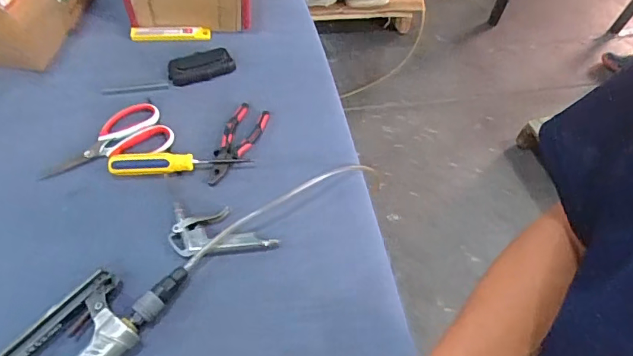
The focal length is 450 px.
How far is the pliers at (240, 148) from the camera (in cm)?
68.9
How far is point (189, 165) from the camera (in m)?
0.639
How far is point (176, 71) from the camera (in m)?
0.736
